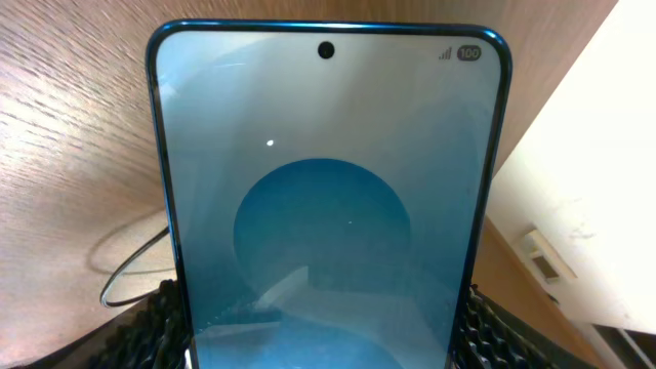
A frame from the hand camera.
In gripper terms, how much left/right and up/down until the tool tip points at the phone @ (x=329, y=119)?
right by 0.1 cm; up by 5.3 cm
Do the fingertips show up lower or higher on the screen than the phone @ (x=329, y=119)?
lower
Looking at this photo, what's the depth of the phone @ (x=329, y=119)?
7.4 cm
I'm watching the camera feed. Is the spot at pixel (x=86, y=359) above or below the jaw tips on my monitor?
below
